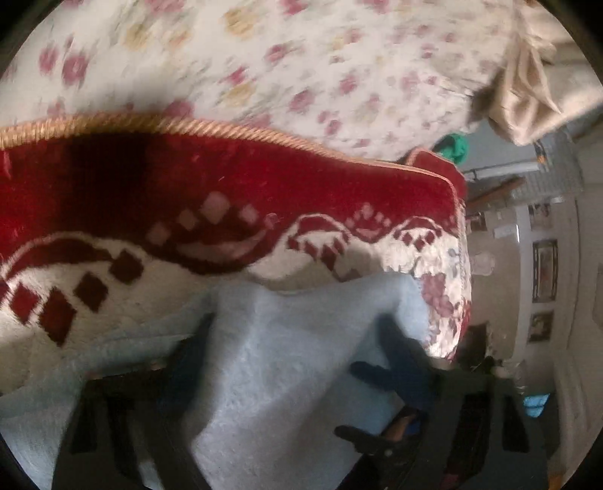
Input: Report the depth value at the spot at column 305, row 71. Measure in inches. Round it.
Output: about 6 in
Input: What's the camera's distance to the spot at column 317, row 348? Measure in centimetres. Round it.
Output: about 16 cm
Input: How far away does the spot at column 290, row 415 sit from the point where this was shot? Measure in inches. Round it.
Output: about 5 in
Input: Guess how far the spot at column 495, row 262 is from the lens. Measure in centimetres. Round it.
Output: about 324 cm
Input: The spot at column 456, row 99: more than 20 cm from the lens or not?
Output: yes
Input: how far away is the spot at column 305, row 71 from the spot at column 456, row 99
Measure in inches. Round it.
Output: about 17 in
